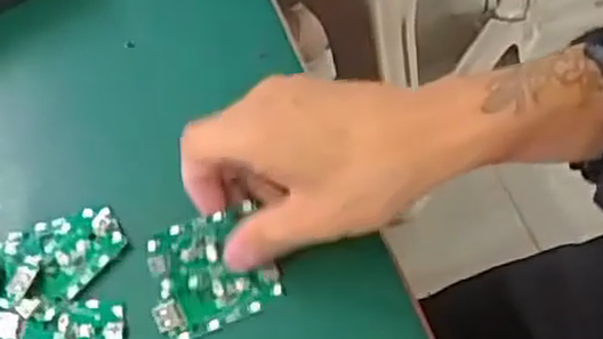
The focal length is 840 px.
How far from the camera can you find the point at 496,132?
1.206 feet

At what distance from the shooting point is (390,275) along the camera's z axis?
426mm

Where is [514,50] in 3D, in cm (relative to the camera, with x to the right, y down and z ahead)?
(30.9, -17.2, 123.7)

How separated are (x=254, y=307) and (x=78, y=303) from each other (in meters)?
0.090

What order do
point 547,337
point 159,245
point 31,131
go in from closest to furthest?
point 159,245, point 31,131, point 547,337

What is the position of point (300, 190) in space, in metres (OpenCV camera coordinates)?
(0.000, 0.009, 0.373)

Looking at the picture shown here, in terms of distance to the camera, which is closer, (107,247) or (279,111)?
(279,111)

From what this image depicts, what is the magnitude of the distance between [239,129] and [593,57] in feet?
0.536

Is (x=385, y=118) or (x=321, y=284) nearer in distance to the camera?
(x=385, y=118)

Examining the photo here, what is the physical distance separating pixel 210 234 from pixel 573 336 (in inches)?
10.66

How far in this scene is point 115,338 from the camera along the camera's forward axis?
40.8 centimetres

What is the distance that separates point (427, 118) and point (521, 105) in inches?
1.61

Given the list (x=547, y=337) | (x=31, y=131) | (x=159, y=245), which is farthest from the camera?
(x=547, y=337)

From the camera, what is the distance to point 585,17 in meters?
1.325

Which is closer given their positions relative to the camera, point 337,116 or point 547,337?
point 337,116

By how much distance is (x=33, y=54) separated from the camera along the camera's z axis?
0.513 meters

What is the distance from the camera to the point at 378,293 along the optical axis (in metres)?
0.423

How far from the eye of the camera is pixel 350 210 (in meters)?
0.374

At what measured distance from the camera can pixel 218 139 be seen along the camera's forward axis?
1.234 ft

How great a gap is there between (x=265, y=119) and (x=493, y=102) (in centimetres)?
10.0

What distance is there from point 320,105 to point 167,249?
10.7cm

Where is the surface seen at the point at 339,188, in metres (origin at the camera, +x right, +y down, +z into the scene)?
(0.017, 0.009, 0.367)

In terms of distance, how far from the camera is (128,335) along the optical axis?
1.347ft
